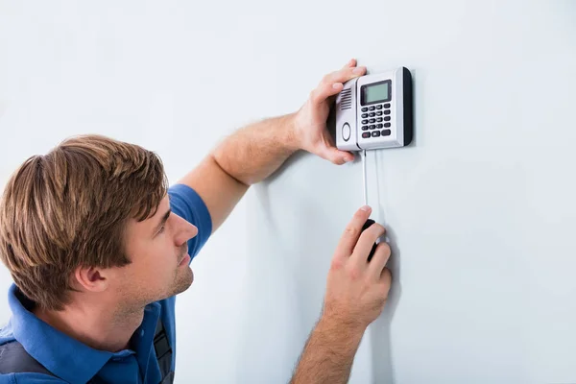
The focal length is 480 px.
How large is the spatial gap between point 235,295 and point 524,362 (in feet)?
2.04

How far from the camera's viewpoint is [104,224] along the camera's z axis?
798 millimetres

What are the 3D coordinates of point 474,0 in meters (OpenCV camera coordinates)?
(0.27, -0.27, 0.68)

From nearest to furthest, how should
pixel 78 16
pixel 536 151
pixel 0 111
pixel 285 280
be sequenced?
pixel 536 151 < pixel 285 280 < pixel 78 16 < pixel 0 111

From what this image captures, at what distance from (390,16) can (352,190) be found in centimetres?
30

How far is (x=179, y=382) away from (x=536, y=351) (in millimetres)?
935

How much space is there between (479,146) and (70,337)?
76cm

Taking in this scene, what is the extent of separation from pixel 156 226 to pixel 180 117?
0.40m

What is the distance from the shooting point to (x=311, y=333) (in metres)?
0.84

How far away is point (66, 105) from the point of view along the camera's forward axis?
1509 millimetres

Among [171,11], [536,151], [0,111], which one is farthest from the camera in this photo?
[0,111]

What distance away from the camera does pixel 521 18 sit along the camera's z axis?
641 millimetres

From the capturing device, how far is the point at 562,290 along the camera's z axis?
0.63m

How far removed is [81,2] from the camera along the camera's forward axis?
1421 mm

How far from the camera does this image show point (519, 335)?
67 centimetres

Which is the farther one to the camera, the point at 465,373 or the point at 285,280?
the point at 285,280

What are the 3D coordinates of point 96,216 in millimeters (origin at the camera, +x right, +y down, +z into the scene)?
(-319, 41, 792)

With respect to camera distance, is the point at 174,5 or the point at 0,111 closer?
the point at 174,5

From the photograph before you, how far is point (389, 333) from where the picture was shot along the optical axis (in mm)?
819

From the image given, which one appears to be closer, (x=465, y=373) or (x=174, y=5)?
(x=465, y=373)

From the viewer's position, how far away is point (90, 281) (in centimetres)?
84

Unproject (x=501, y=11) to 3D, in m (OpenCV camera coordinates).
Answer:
(0.30, -0.25, 0.66)

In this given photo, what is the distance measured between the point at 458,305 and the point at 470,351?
0.23 feet
